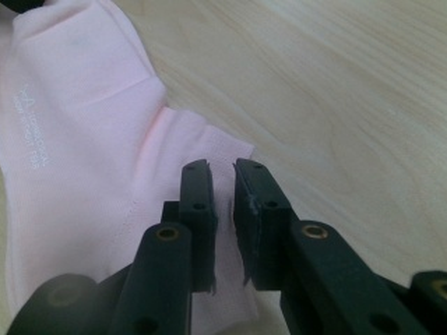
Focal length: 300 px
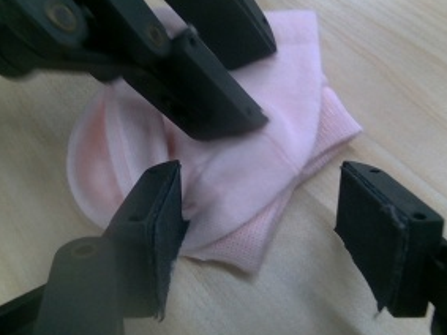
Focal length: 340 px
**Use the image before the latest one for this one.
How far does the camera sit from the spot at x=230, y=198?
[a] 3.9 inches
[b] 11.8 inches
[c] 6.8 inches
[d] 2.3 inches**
[a] 3.9 inches

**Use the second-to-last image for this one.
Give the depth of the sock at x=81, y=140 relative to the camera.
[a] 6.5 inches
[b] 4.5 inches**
[b] 4.5 inches

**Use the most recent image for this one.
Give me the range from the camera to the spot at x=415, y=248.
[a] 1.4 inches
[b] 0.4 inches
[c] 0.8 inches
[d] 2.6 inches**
[d] 2.6 inches

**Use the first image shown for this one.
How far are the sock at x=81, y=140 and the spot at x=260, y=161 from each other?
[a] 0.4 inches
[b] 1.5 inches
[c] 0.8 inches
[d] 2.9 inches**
[d] 2.9 inches

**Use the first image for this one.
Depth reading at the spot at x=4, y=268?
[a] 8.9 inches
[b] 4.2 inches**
[b] 4.2 inches

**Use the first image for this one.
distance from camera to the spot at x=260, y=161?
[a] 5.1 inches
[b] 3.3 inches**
[a] 5.1 inches

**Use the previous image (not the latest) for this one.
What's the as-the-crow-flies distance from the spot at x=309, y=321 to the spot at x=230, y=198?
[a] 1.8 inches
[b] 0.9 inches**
[a] 1.8 inches

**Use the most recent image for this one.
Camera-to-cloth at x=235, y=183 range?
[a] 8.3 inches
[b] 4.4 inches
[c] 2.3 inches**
[b] 4.4 inches

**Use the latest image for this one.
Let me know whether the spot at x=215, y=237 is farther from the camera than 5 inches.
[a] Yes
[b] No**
[b] No

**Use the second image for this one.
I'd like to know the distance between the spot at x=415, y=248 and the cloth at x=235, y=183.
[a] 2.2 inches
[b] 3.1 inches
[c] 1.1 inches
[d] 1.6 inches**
[a] 2.2 inches

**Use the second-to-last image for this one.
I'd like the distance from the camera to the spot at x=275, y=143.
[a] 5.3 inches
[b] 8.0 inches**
[a] 5.3 inches

